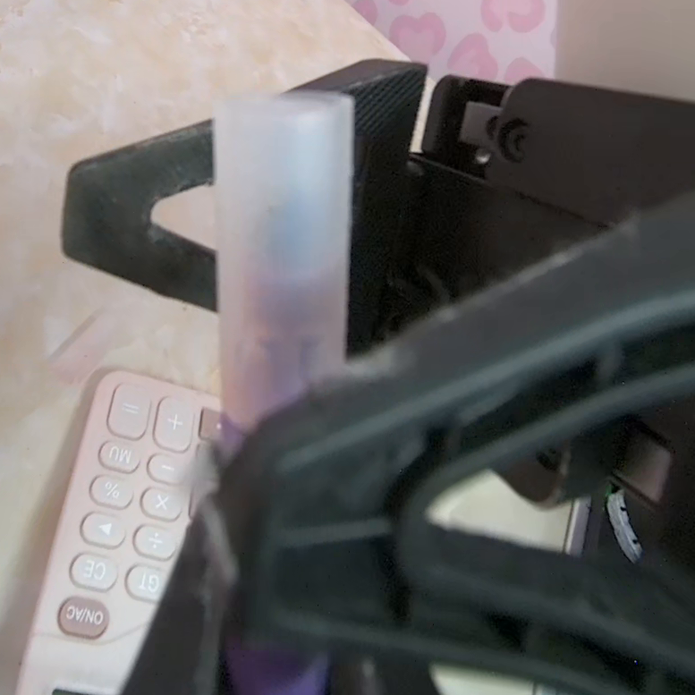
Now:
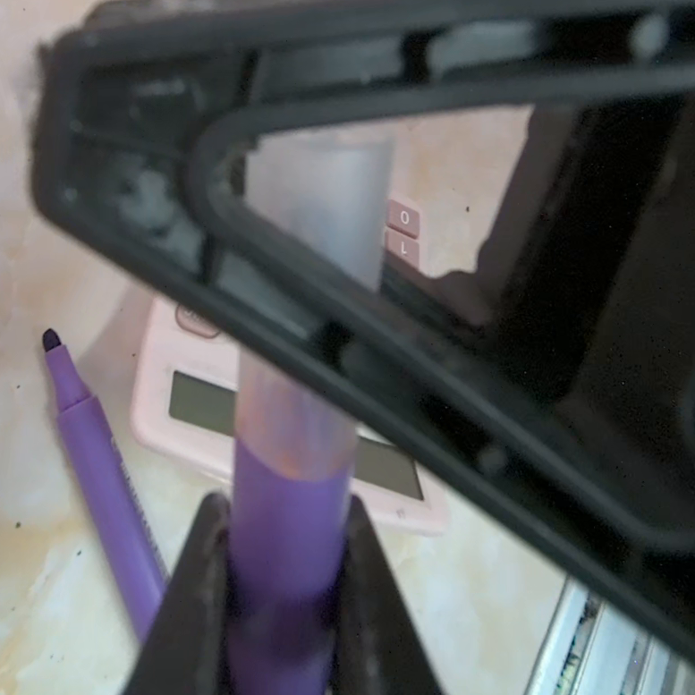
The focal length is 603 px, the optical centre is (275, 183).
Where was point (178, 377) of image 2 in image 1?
out of view
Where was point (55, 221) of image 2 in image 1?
moved
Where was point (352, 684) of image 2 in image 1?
on the gripper
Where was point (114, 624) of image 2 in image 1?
out of view
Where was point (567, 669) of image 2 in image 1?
out of view
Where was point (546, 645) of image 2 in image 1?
out of view
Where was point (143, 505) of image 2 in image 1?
out of view
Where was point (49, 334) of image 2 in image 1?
out of view
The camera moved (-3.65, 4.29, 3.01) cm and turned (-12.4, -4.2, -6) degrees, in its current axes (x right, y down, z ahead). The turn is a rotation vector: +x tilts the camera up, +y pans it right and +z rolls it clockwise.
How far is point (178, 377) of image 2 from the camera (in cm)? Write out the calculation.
Match in image 1: out of view, so can't triangulate
Estimated depth: about 19.9 cm
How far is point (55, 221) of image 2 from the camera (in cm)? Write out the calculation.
Match in image 1: it moved, so can't triangulate
Estimated depth: about 5.0 cm
